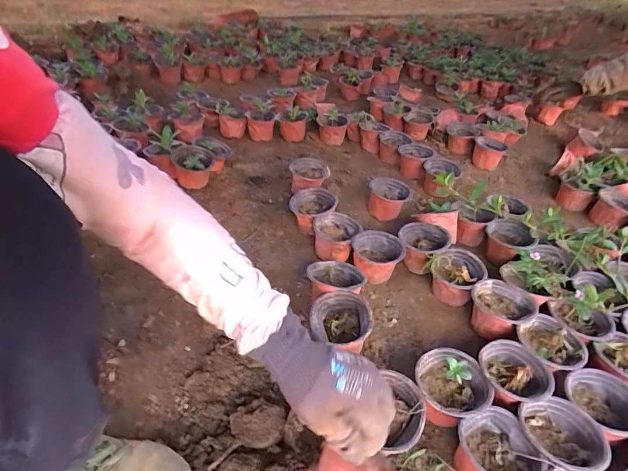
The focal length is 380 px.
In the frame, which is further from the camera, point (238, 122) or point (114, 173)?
point (238, 122)

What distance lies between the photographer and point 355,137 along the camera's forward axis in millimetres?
1229

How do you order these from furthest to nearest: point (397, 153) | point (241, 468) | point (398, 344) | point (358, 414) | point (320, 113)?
point (320, 113), point (397, 153), point (398, 344), point (241, 468), point (358, 414)

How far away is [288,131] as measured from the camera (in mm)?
1184

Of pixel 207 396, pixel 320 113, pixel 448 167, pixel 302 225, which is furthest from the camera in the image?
pixel 320 113

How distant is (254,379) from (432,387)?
25.4 centimetres

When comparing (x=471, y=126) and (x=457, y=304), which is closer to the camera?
(x=457, y=304)

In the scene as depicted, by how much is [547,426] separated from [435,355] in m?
0.164

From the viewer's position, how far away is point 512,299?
2.165 feet

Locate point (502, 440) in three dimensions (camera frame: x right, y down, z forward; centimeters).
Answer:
(23.9, 26.1, 48.7)

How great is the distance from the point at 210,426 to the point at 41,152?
40.8cm

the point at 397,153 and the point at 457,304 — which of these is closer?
the point at 457,304

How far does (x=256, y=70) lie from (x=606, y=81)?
57.08 inches

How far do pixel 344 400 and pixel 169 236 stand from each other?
0.695 ft

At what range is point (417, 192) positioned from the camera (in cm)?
104.7

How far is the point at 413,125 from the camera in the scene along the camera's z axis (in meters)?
1.272

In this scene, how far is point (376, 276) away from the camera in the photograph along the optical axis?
72.3 centimetres

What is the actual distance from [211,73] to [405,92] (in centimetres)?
83.6

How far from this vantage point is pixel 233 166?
107.4 cm

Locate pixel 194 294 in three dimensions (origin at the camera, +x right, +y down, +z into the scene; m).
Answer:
(-0.113, 0.056, 0.365)

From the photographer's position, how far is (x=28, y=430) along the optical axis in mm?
300

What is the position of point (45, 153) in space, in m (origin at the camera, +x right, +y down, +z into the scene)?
(-0.159, -0.049, 0.228)

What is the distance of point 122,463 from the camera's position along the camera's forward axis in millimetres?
404
